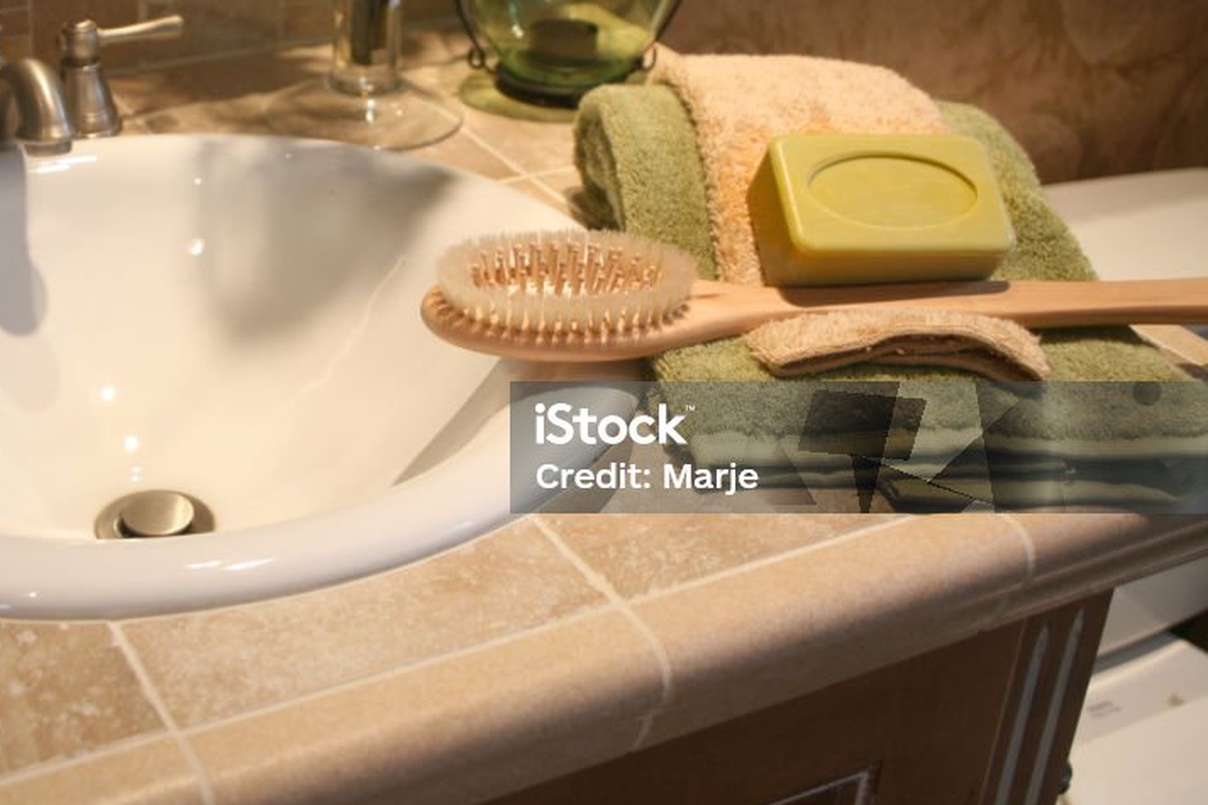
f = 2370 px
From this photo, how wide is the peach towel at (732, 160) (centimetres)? Approximately 11.9cm.
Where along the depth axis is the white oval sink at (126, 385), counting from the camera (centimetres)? Approximately 106.7cm.
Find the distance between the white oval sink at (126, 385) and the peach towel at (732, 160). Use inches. Approximately 11.3in.
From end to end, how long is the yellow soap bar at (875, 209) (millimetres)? Approximately 106mm.
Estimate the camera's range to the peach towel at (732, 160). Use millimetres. Approximately 1031mm.
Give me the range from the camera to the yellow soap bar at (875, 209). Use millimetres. Approximately 979mm.
